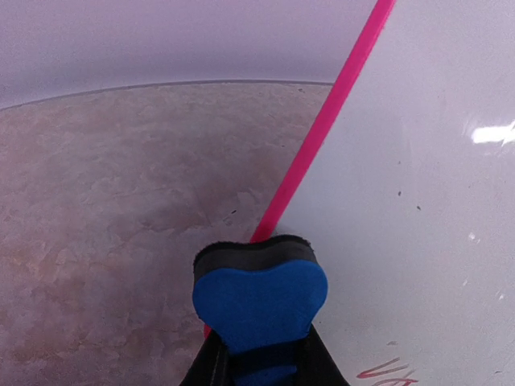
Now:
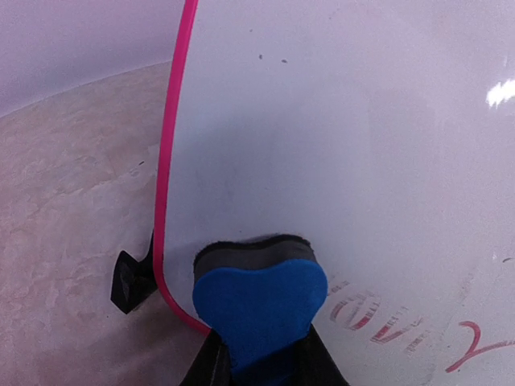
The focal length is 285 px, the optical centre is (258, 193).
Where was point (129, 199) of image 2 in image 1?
hidden
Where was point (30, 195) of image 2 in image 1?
[108, 223]
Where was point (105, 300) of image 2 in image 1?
hidden
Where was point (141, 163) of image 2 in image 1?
[233, 211]
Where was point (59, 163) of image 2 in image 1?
[140, 189]
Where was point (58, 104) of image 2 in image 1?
[123, 106]
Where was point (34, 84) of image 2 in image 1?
[93, 71]
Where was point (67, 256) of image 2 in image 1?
[168, 306]
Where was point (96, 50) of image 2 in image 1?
[168, 52]
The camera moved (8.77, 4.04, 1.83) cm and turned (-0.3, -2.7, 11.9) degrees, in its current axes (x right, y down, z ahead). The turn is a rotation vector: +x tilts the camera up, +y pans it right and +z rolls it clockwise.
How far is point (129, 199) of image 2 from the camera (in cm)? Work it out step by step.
Match in image 1: hidden, so can't triangulate
Depth ≈ 18.8 cm
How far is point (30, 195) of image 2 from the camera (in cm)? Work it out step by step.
Match in image 1: (108, 223)
Lens distortion: too large to triangulate
Depth ≈ 17.7 cm
